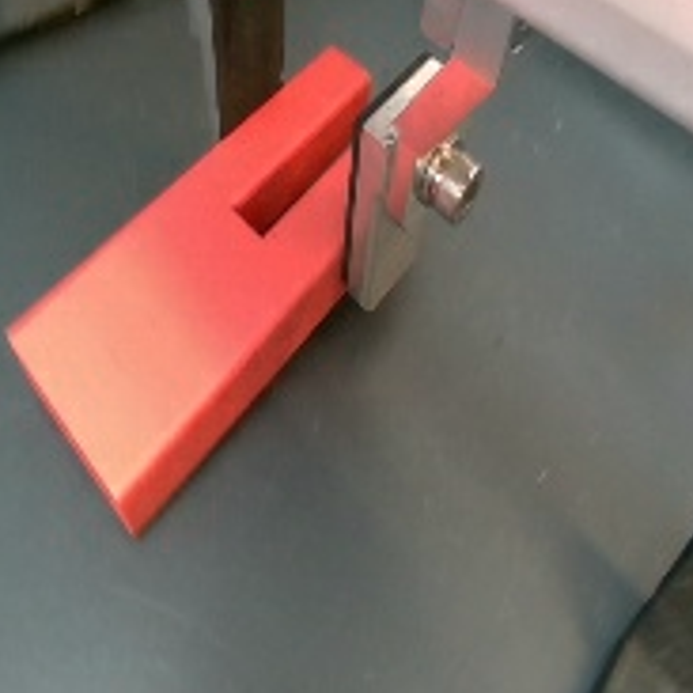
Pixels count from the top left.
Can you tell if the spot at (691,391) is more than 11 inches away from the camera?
No.
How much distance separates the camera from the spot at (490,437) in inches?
5.5 inches.
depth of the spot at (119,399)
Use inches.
4.4 inches.
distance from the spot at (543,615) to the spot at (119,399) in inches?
3.5 inches.
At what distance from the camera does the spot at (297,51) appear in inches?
8.0 inches.
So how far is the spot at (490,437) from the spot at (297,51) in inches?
4.8 inches.
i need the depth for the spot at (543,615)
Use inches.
4.8 inches.
